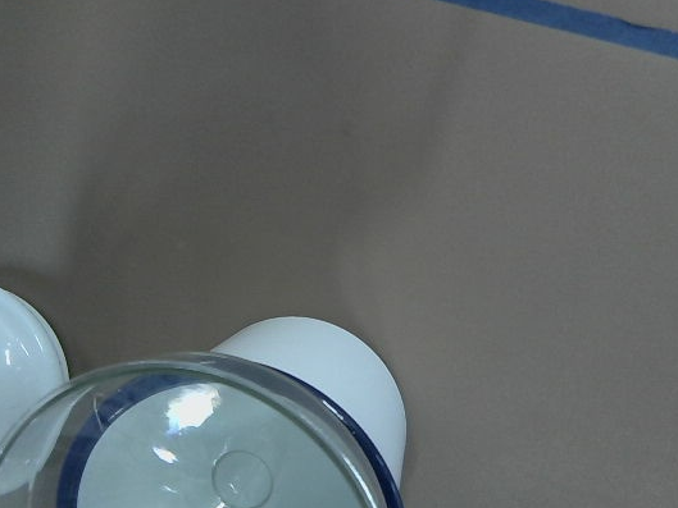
Q1. Give me the depth of the spot at (421, 45).
A1. 250 millimeters.

Q2. Of the spot at (192, 486) and the spot at (400, 39), which sits deeper in the scene?
A2. The spot at (400, 39) is the farther one.

Q3. I'd like the distance from the camera to the spot at (482, 373).
A3. That's 260 millimeters.

Q4. What distance is the spot at (130, 233) from the camera at?
A4. Around 282 millimeters.

Q5. So how far away from us is the spot at (491, 192) in this picture?
A5. Around 251 millimeters.

Q6. Depth estimate for the spot at (432, 122), please.
A6. Its depth is about 253 millimeters.

Q7. What distance is there between the spot at (491, 192) and the spot at (421, 45)?
A7. About 69 millimeters, straight-line.

